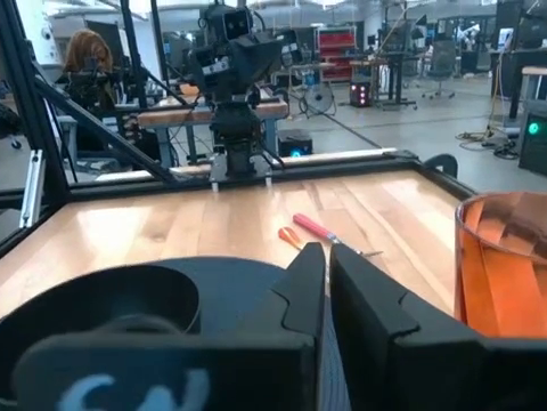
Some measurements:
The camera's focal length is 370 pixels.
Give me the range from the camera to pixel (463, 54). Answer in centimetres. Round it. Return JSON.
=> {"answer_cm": 479}
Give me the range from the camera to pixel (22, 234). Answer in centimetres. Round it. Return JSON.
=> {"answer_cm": 62}
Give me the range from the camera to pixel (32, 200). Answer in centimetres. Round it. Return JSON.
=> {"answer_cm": 68}
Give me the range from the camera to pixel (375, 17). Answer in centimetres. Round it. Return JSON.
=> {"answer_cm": 462}
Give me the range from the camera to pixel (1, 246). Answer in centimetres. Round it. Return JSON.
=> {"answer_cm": 58}
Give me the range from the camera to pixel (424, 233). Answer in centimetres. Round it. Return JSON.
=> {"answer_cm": 53}
